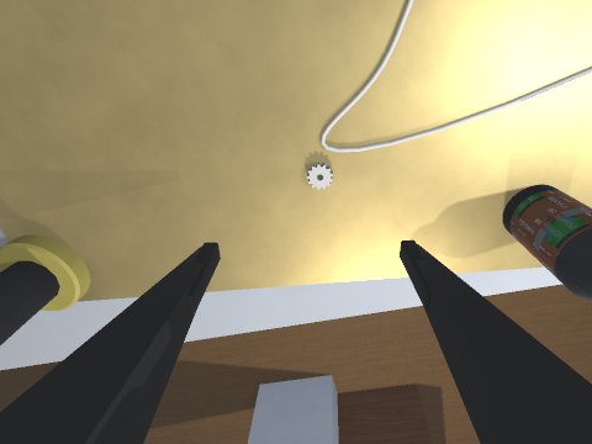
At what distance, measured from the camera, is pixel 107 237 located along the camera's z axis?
1.161ft

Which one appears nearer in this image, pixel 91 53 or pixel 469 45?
pixel 469 45

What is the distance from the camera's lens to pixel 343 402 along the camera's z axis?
5.176 feet

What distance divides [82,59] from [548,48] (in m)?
0.374

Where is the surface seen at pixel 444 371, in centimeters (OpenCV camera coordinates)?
(73.2, 73.4, 150.1)

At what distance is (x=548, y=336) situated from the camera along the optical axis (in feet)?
4.418

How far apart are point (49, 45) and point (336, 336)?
1407mm

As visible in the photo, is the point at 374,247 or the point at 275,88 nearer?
the point at 275,88

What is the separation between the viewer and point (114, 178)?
0.321 m

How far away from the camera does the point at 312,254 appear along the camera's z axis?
1.119 feet

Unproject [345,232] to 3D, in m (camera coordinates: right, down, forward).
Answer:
(0.053, 0.011, 0.325)

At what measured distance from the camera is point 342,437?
1.436 meters

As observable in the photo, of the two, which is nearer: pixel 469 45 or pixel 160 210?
pixel 469 45

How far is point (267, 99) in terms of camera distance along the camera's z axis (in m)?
0.274

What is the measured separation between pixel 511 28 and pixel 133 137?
1.071 feet

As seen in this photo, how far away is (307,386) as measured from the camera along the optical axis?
1.548m

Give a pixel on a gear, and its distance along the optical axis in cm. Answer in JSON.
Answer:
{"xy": [320, 180], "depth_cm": 29.4}

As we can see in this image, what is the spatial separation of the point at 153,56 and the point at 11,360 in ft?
1.517
